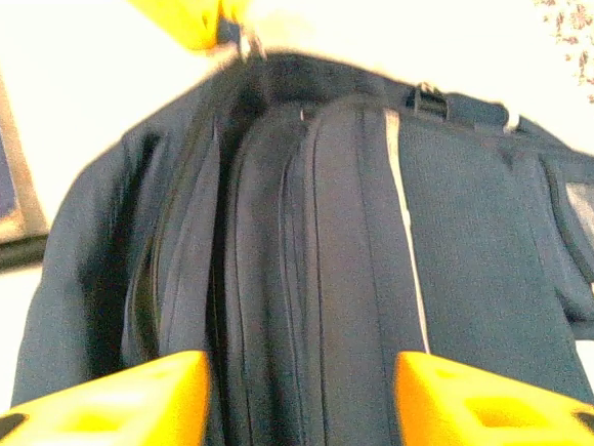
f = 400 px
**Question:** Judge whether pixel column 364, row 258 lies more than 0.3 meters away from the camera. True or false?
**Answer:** false

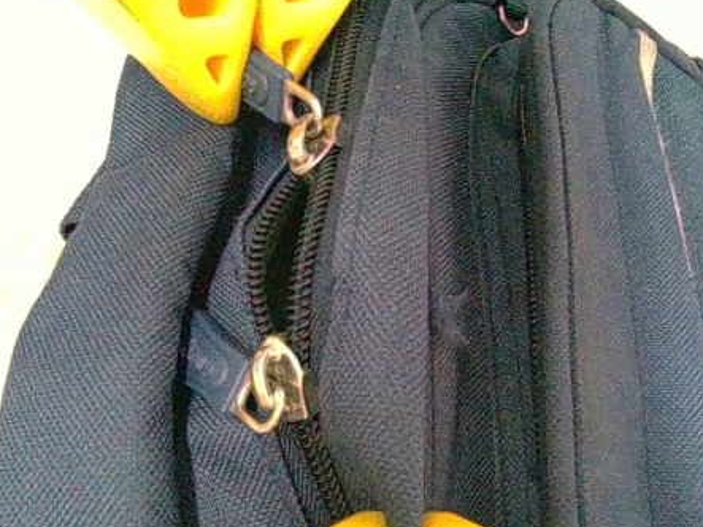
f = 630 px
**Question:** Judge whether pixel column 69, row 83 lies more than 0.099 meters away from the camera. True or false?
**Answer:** true

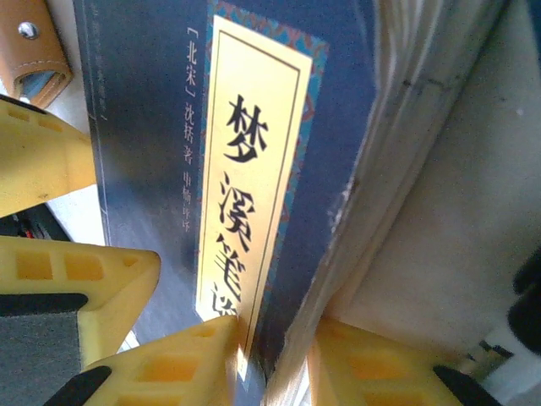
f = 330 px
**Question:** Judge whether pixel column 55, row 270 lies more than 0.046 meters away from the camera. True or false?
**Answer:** true

